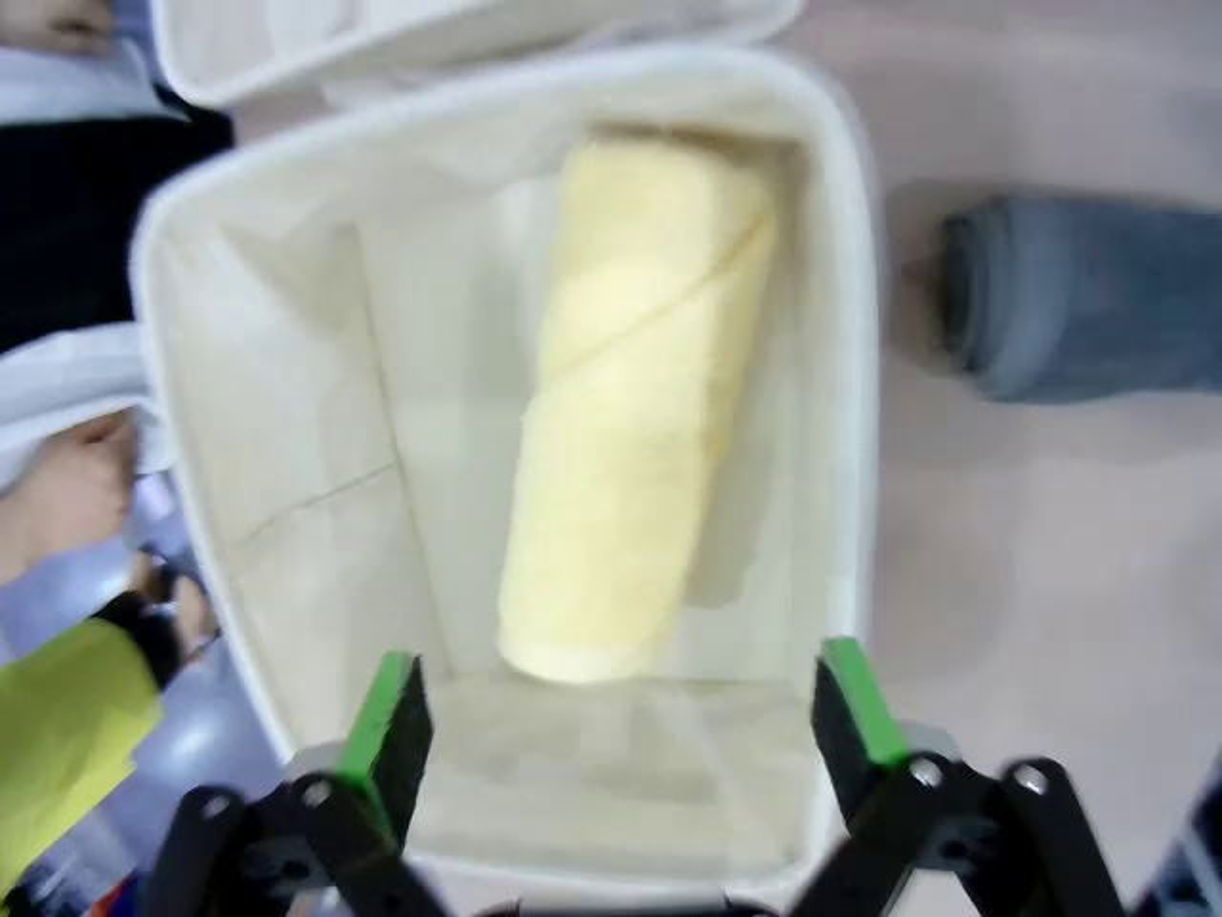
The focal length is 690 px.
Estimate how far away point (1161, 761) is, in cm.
32.2
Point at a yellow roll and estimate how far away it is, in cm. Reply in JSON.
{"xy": [669, 224], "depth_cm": 21.0}
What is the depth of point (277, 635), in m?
0.256
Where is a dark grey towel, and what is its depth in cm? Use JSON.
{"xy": [1075, 297], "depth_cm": 19.2}
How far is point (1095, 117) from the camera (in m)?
0.220
